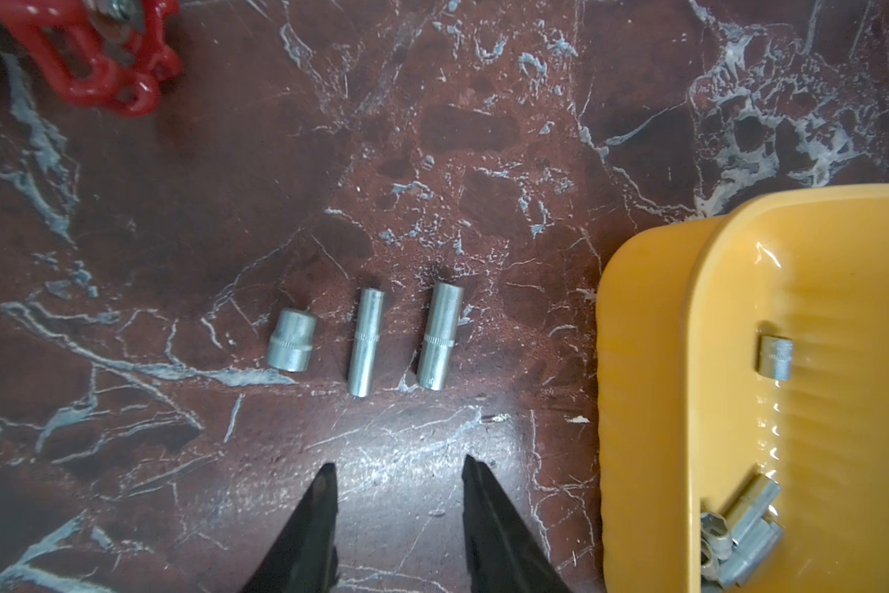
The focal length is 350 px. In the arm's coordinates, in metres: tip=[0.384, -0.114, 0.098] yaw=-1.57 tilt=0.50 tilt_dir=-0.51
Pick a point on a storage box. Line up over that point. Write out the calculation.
Storage box: pixel (634, 373)
Spot straight below the gripper: (364, 389)
Gap right in the image ≈ 0.121 m
Gap up in the image ≈ 0.007 m
Image right, in the arm's axes = (cos(yaw), sin(yaw)) = (cos(-1.57), sin(-1.57)) = (0.001, -1.000)
Image up, in the arm's axes = (-sin(yaw), cos(yaw)) = (1.000, 0.001)
Move = gap right × image right + gap up × image up = 0.121 × (0.001, -1.000) + 0.007 × (1.000, 0.001) = (0.007, -0.121) m
New position = tip + move = (0.384, -0.114) + (0.007, -0.121) = (0.391, -0.235) m
Length of the move = √(0.007² + (-0.121)²) = 0.121 m
Lined up to begin with (within 0.02 m)? 0.121 ≥ 0.02, so no
